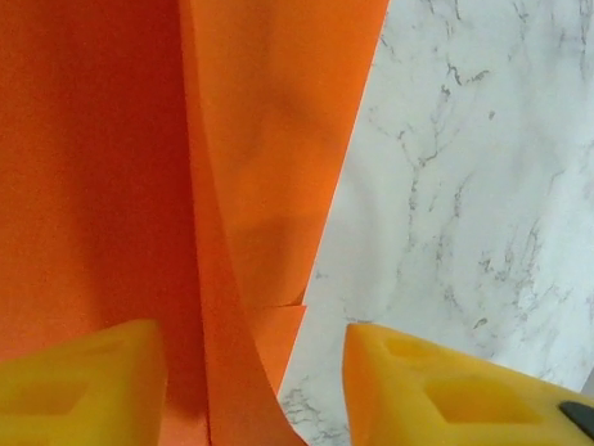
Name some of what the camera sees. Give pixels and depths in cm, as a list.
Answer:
- paper (85, 104): 8.7 cm

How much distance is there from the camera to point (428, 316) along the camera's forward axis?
0.762 ft

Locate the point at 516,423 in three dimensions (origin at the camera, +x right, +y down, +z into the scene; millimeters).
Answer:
(26, 23, 63)

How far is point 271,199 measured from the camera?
0.131 metres

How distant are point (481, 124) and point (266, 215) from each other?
0.356 feet

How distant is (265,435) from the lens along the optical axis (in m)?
0.127

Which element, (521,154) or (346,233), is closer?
(346,233)

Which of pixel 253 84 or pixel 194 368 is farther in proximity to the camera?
pixel 194 368

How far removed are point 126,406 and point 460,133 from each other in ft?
0.516

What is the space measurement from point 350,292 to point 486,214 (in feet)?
0.300

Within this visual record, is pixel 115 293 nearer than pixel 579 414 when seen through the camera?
No

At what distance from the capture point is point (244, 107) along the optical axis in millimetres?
113

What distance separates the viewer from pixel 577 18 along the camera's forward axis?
0.224 metres

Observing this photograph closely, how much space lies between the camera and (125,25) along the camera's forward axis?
87mm

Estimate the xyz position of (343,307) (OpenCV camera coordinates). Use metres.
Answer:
(0.016, 0.029, 0.178)

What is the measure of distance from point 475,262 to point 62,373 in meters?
0.211

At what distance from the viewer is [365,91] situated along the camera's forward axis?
0.465ft

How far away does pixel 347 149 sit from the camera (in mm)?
146
